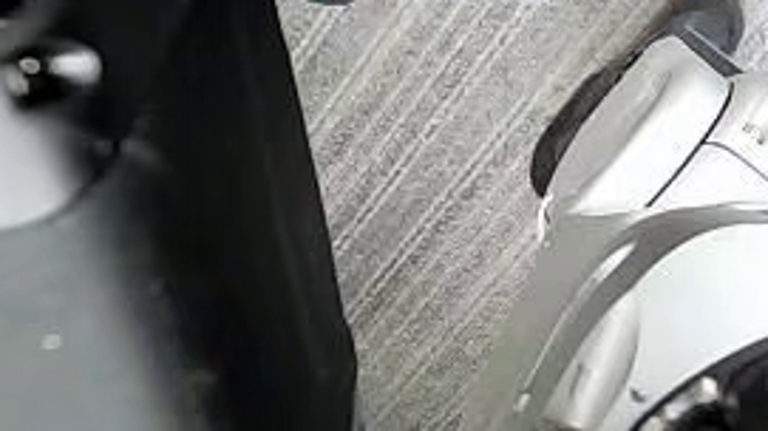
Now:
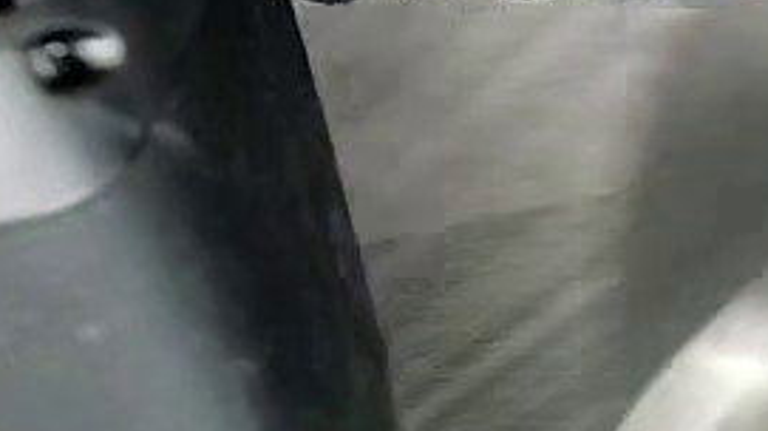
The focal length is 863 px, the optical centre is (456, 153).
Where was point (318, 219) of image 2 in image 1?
on the gripper
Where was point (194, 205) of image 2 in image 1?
on the gripper
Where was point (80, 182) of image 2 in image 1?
moved
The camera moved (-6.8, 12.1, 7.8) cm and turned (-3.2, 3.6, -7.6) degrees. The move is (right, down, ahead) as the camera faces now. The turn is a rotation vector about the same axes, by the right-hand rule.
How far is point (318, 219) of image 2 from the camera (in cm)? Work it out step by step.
Same point in image 1: it moves with the camera, so can't triangulate
Estimated depth ≈ 7.1 cm
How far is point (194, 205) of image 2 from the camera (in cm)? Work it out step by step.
Same point in image 1: it moves with the camera, so can't triangulate
Estimated depth ≈ 5.3 cm
